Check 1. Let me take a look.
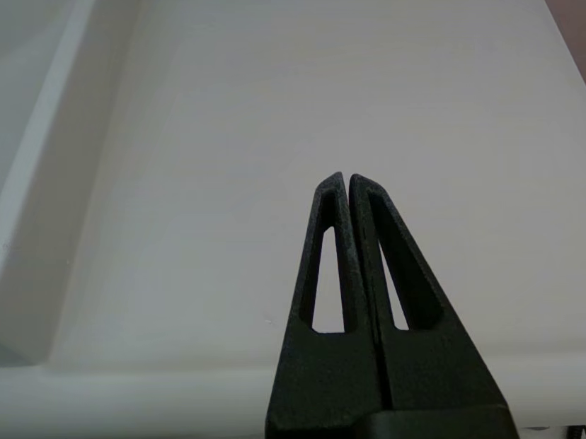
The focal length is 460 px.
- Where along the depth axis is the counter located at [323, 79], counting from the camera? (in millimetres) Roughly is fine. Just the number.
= 364
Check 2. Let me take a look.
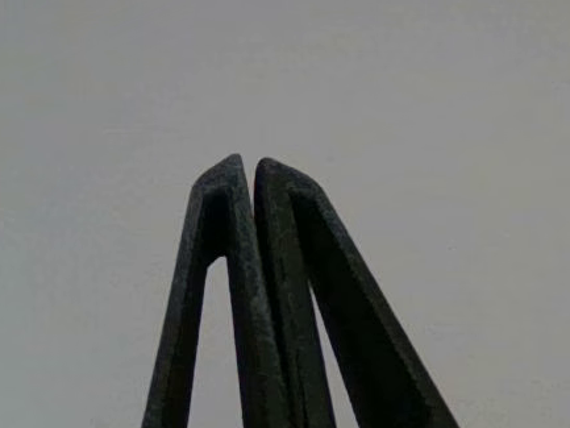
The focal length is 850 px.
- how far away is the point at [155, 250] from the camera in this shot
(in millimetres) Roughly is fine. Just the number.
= 295
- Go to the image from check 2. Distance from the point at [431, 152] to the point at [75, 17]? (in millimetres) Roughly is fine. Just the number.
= 156
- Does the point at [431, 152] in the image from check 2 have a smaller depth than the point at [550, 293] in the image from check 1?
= no
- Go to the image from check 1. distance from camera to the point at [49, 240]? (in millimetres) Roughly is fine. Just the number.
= 272
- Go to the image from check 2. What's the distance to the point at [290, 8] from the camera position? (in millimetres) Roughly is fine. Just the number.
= 361
